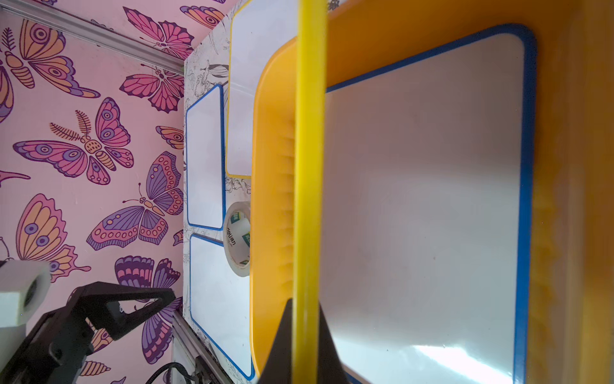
[request] Camera distance of the point at (223, 119)?
[reply] 18.3 inches
[request] quick q: the point at (537, 107) farther from cam than the point at (248, 361)? (yes/no)
[reply] no
[request] Please report the distance between the lens and the point at (423, 353).
[reply] 7.6 inches
[request] Give me the range from the camera to the point at (549, 222).
[reply] 5.5 inches
[request] How far does the camera sit from the point at (414, 348)?
[reply] 7.9 inches
[request] How far into the scene is the point at (156, 349), counting from the camera?
[reply] 26.4 inches
